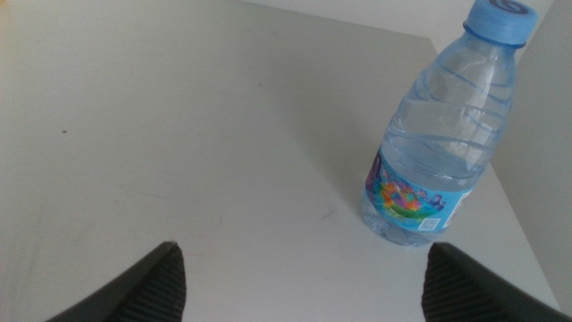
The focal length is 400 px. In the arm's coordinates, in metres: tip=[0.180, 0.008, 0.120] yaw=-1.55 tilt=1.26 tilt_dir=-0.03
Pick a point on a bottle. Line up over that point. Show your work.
Bottle: at (448, 123)
Going straight down, the gripper lands: below the picture
Gap right in the picture ~ 0.087 m
Gap up in the picture ~ 0.118 m
Picture right, in the arm's axes = (cos(yaw), sin(yaw)) = (cos(-1.55), sin(-1.55)) = (0.021, -1.000)
Picture up, in the arm's axes = (-sin(yaw), cos(yaw)) = (1.000, 0.021)
Move = gap right * picture right + gap up * picture up = 0.087 * (0.021, -1.000) + 0.118 * (1.000, 0.021) = (0.120, -0.085) m
Target = tip + move = (0.180, 0.008) + (0.120, -0.085) = (0.300, -0.077) m
Length of the move = sqrt(0.120**2 + (-0.085)**2) = 0.147 m
Lined up to begin with (within 0.02 m)? 0.147 >= 0.02, so no
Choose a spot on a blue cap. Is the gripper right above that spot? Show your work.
Blue cap: at (501, 21)
Going straight down, the gripper lands: below the picture
Gap right in the picture ~ 0.091 m
Gap up in the picture ~ 0.122 m
Picture right, in the arm's axes = (cos(yaw), sin(yaw)) = (cos(-1.55), sin(-1.55)) = (0.021, -1.000)
Picture up, in the arm's axes = (-sin(yaw), cos(yaw)) = (1.000, 0.021)
Move = gap right * picture right + gap up * picture up = 0.091 * (0.021, -1.000) + 0.122 * (1.000, 0.021) = (0.124, -0.088) m
Target = tip + move = (0.180, 0.008) + (0.124, -0.088) = (0.304, -0.080) m
Length of the move = sqrt(0.124**2 + (-0.088)**2) = 0.152 m
Lined up (within 0.02 m)? 0.152 >= 0.02, so no
